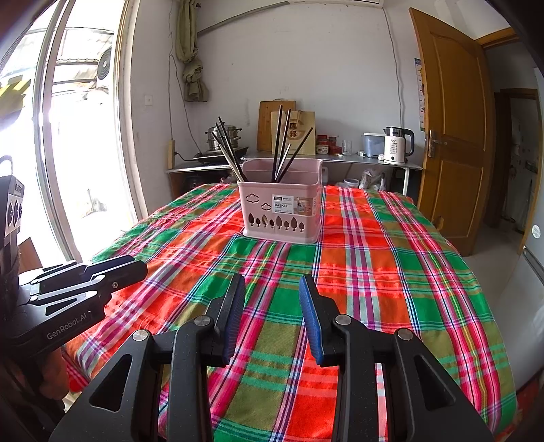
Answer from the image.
How far away does the spot at [441, 233] sit from the point where this was shot? Spell it out. one hundred twenty-two centimetres
How far away does the spot at [328, 200] sit from the point where this was shot? Spell it out. fifty-seven centimetres
In this picture, how far from the camera is the spot at [207, 111]? Spell it out. one hundred sixty-five centimetres
Please report the distance between the lens and the spot at [125, 328]. Spell it out. twenty centimetres
What's the depth to the spot at [216, 238]? Spell it out. forty centimetres
Checking: how far is the spot at [295, 240] from my camera right now? Spell it out. thirty-eight centimetres
quick q: the spot at [285, 210] under 50 centimetres from the cam? Reply YES or NO. YES
